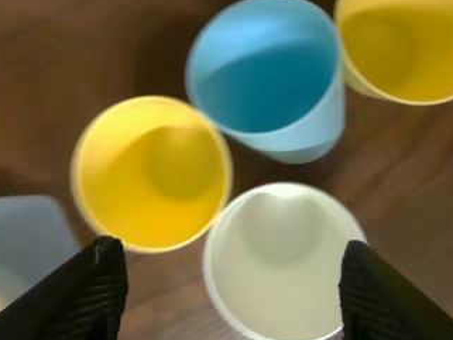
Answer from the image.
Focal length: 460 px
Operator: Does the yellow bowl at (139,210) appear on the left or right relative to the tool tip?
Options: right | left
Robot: left
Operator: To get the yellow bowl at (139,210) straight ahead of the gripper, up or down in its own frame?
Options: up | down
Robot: down
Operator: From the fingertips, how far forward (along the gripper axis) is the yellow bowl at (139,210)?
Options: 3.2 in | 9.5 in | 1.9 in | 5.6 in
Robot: 5.6 in
